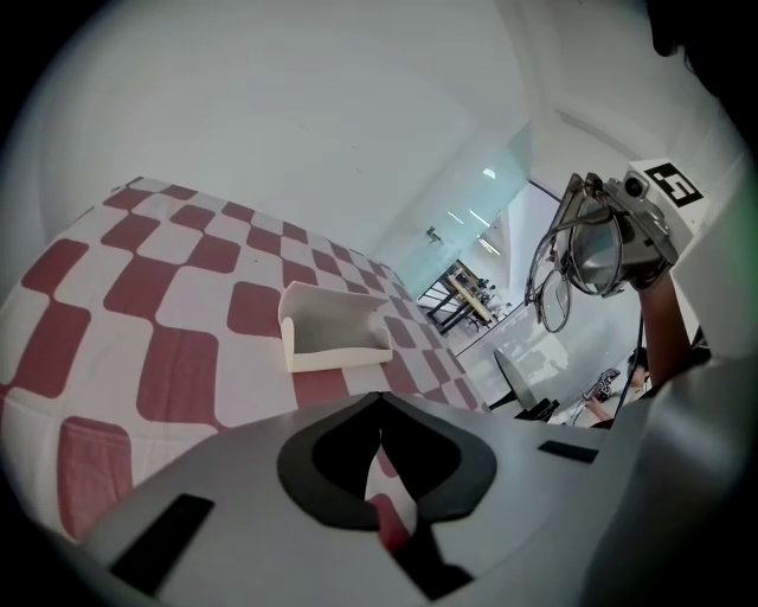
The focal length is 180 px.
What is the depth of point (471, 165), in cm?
109.7
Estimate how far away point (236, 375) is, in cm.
13.0
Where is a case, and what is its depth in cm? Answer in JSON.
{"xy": [332, 325], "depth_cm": 25.6}
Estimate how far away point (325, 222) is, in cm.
101.7
